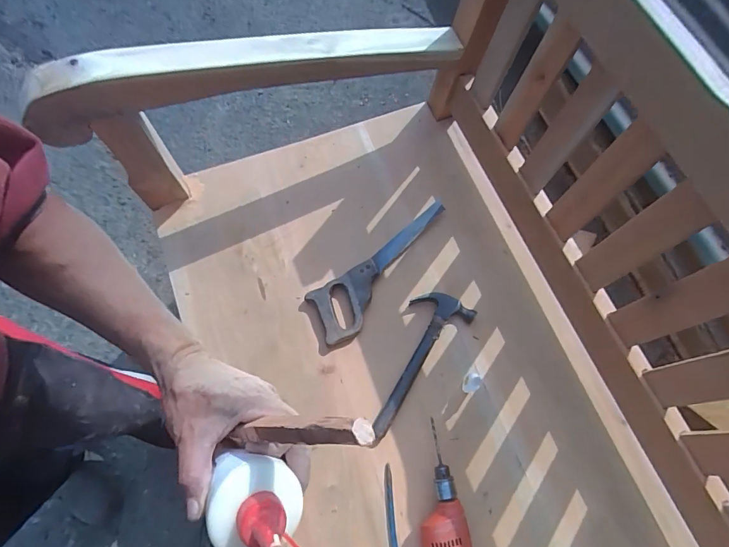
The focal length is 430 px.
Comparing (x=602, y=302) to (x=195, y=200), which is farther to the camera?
(x=195, y=200)

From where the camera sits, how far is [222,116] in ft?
5.498

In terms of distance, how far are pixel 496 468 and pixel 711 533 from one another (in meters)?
0.315

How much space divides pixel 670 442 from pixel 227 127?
1.653m

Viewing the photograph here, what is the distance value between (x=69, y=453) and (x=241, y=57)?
0.999m

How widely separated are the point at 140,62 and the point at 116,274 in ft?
1.318

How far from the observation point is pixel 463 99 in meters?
0.933

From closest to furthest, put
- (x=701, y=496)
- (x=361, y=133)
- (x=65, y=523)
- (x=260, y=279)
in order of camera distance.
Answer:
(x=701, y=496) < (x=260, y=279) < (x=361, y=133) < (x=65, y=523)

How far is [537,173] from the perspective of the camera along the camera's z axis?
0.778 metres

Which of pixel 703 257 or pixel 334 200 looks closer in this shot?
pixel 703 257

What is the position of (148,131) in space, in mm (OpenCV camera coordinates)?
(-367, -242, 739)

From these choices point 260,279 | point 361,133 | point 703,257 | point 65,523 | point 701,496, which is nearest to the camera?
point 703,257

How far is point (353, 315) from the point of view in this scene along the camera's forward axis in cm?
81.8

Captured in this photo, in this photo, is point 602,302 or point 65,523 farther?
point 65,523

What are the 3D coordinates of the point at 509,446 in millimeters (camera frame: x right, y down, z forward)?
(259, 307, 759)

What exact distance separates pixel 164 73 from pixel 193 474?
22.77 inches

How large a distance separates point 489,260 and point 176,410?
69.4 cm

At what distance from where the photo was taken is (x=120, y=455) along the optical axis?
1168 millimetres

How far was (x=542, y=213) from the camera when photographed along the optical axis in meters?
0.778

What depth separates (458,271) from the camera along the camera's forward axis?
87.9 centimetres

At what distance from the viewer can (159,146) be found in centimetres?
79.2

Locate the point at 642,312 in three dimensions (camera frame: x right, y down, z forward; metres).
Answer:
(0.420, 0.059, 0.638)

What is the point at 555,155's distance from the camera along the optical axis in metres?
0.726
